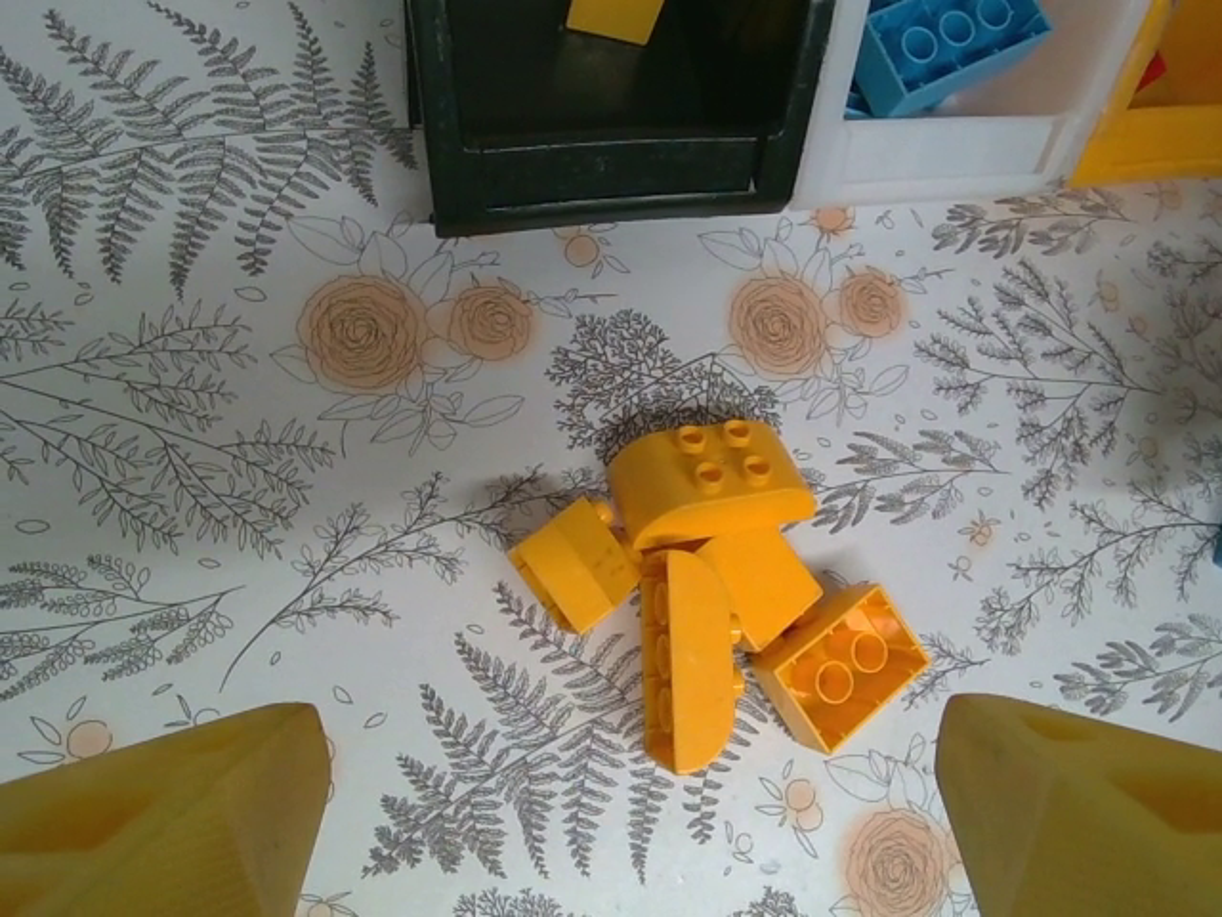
Q: How wide do my fingers need to spread to hold the yellow-orange lego near (850,654) in cm? Just the number.
A: 3.6
Q: What's the camera depth reading for the orange bin in cm? Just the number.
A: 28.7
Q: Sanity check: how long is the yellow-orange lego near (850,654) really in cm? Just the number.
A: 5.0
Q: Estimate the camera's range to the yellow-orange lego near (850,654). In cm, please. Just the number.
A: 23.7
